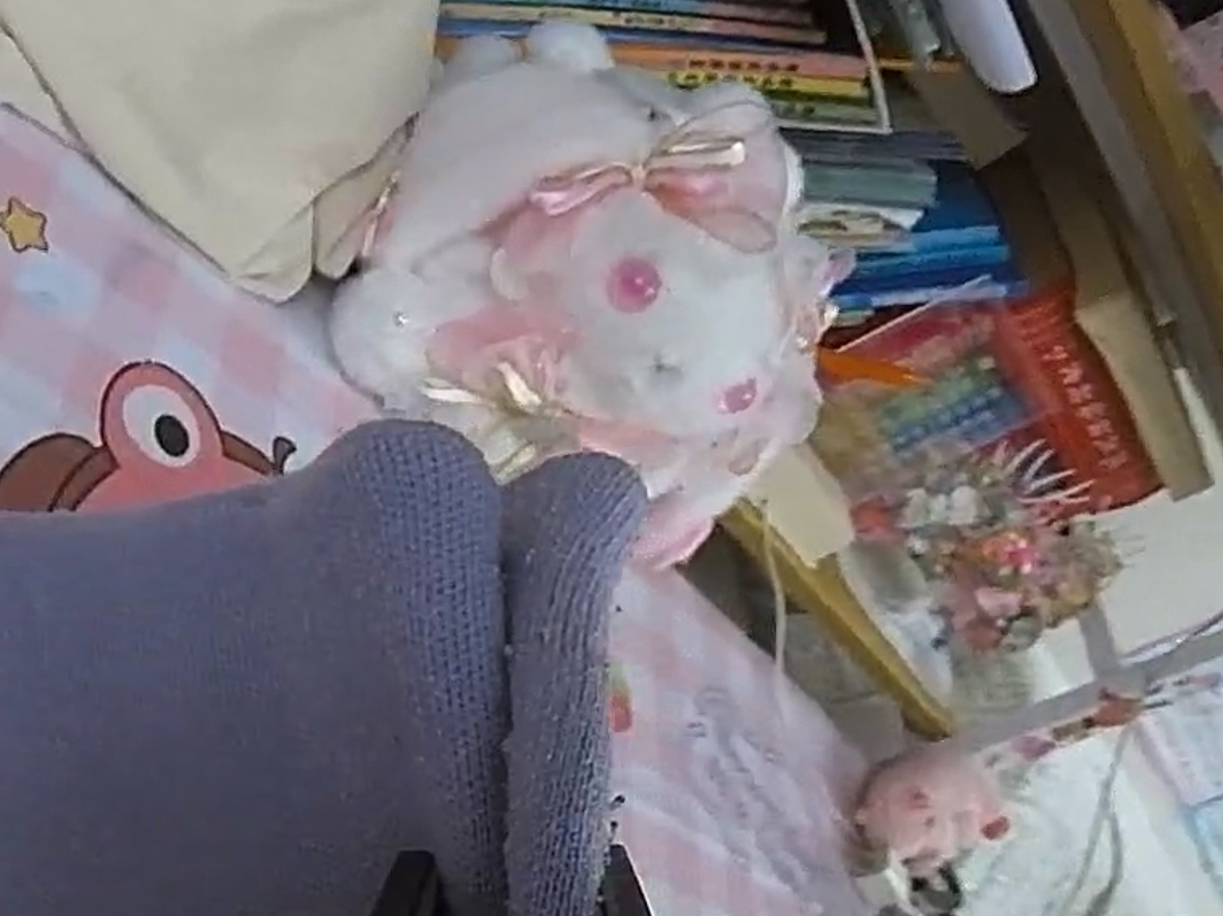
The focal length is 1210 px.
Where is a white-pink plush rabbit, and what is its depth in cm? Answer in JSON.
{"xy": [584, 263], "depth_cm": 40.0}
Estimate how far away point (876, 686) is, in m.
0.741
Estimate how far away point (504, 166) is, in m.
0.395
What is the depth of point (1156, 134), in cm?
44.2
